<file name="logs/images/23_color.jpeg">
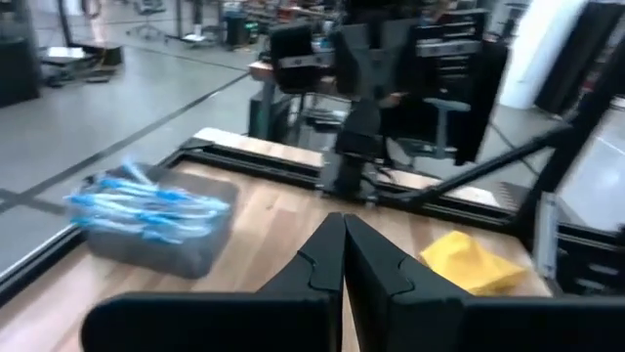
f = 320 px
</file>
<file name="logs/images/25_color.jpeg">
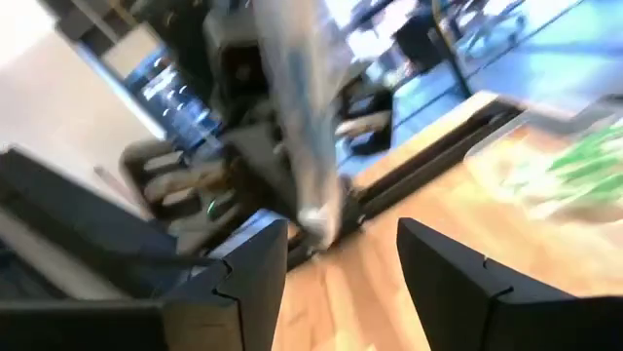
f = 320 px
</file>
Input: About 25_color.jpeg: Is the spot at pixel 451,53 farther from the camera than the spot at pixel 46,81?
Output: no
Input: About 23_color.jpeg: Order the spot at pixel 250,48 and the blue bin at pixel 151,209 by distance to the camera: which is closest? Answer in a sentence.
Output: The blue bin at pixel 151,209 sits closer.
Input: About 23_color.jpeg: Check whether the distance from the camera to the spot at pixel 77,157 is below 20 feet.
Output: yes
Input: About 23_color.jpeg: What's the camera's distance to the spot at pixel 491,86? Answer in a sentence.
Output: It's about 5.8 feet away.
